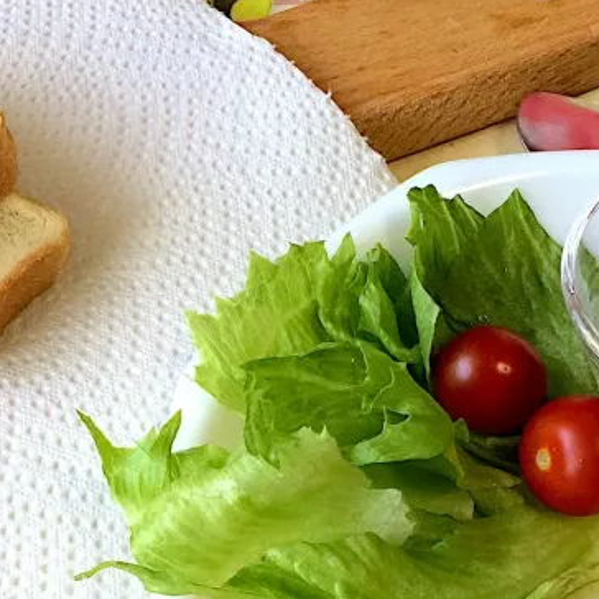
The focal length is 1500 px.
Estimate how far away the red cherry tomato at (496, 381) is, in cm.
30.4
